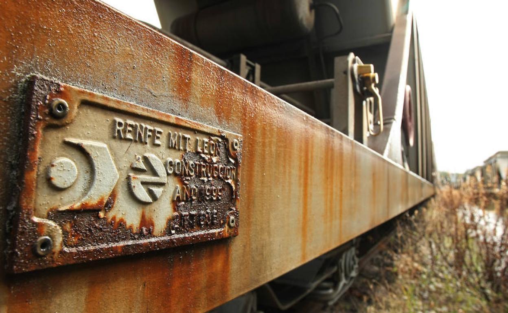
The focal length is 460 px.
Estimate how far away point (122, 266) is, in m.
0.819
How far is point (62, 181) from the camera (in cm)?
76.0
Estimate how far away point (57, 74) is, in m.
0.770
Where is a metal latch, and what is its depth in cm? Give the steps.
Position in the image: (368, 94)
Opposite edges: (358, 58), (378, 134)
Apparent size = √((378 - 358)² + (134 - 58)²) = 79 px
Real size ≈ 30.0 cm
Depth = focal length · real size / apparent size = 460 · 30.0 / 79 = 174.7 cm
